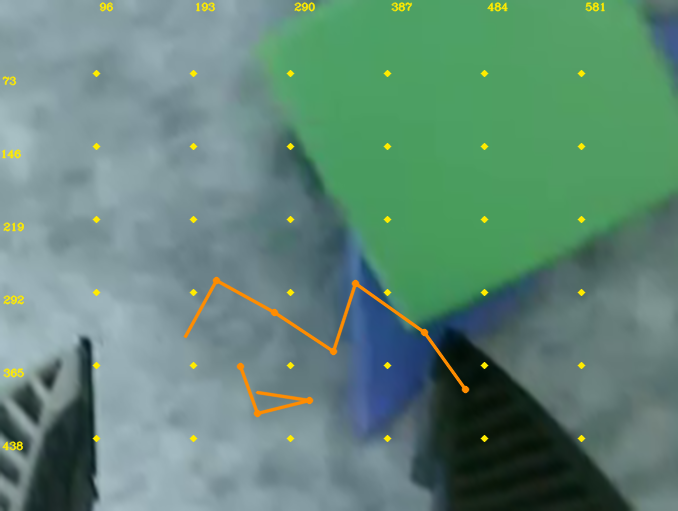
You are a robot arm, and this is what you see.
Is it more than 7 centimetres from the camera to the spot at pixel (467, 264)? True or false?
True

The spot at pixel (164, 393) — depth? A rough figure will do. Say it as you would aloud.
Thirteen centimetres

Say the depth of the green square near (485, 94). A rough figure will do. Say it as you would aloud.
Eleven centimetres

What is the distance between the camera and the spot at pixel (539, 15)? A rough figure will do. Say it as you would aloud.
Eleven centimetres

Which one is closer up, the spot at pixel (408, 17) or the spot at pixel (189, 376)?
The spot at pixel (408, 17)

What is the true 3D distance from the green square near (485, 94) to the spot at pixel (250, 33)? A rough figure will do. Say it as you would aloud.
Three centimetres

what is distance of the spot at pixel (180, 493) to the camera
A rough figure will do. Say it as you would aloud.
Fourteen centimetres

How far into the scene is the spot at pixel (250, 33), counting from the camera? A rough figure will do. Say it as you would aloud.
Thirteen centimetres

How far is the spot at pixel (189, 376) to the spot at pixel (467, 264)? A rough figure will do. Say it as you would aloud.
Four centimetres

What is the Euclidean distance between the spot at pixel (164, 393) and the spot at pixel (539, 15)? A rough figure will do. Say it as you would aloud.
Seven centimetres

